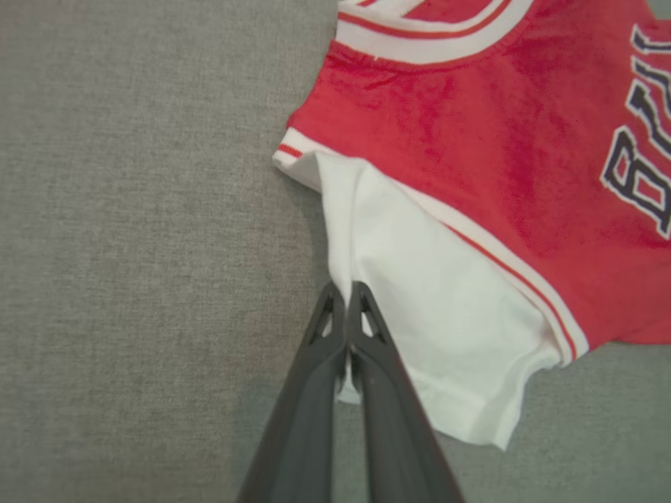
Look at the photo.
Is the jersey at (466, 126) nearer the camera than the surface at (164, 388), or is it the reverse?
the surface at (164, 388)
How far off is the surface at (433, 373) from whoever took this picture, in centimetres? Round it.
approximately 13 cm
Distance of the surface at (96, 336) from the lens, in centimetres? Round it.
approximately 13 cm
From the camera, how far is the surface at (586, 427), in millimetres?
approximately 149 mm
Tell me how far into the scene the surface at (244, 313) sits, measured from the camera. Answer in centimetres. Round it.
approximately 14 cm
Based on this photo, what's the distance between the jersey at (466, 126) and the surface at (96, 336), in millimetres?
approximately 176 mm
